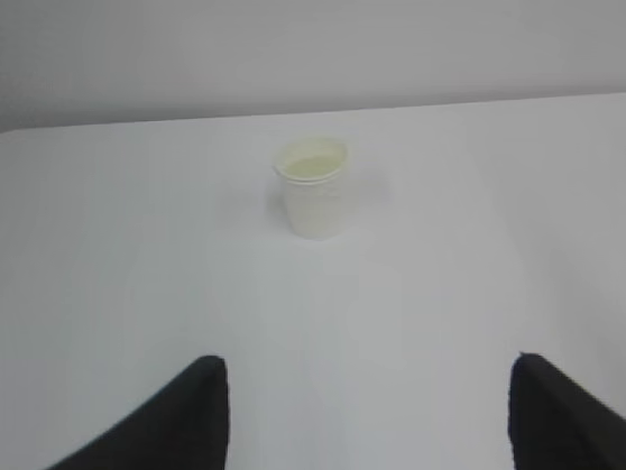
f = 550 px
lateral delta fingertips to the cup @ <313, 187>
Left by 4.6 cm.
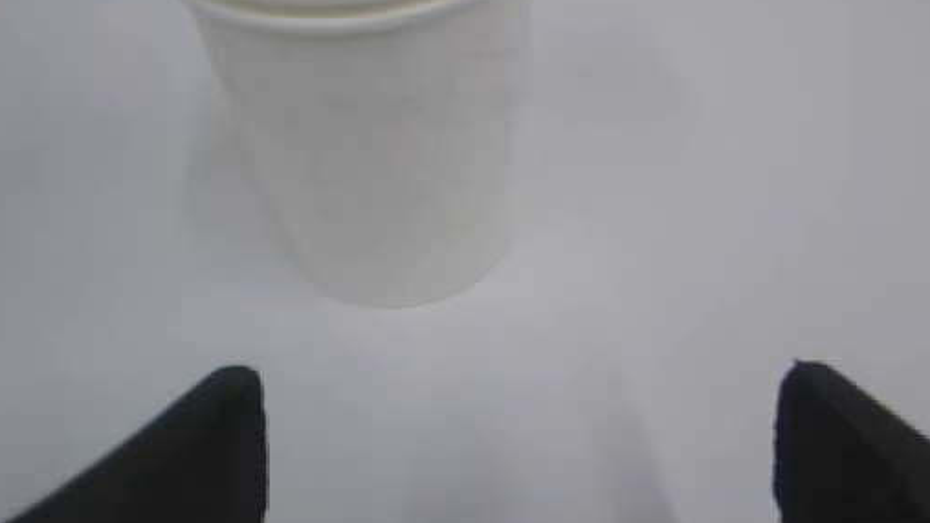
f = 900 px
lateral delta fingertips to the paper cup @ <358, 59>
Left by 2.5 cm.
